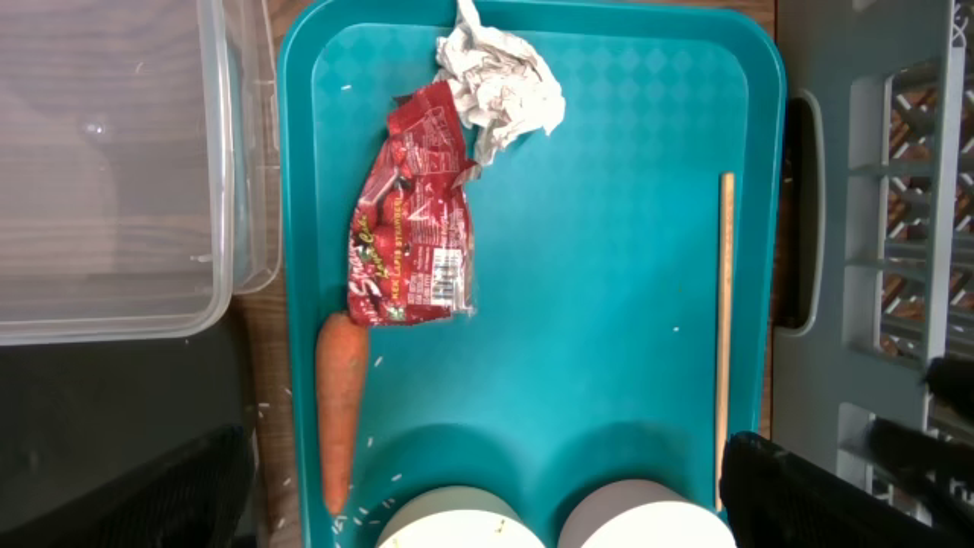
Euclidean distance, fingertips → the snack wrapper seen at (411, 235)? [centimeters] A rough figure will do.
20cm
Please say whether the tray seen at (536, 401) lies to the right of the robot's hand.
yep
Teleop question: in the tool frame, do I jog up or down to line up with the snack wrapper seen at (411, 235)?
down
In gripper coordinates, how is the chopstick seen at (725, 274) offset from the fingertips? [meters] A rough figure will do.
0.16m to the right, 0.07m down, 0.23m forward
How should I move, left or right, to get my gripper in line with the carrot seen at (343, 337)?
left
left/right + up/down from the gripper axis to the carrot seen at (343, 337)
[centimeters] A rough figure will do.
8cm to the left, 8cm down
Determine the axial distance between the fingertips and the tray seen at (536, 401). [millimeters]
187mm
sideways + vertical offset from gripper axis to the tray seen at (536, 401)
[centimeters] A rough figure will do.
3cm to the right, 15cm down
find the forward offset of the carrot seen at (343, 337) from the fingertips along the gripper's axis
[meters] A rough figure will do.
0.16m
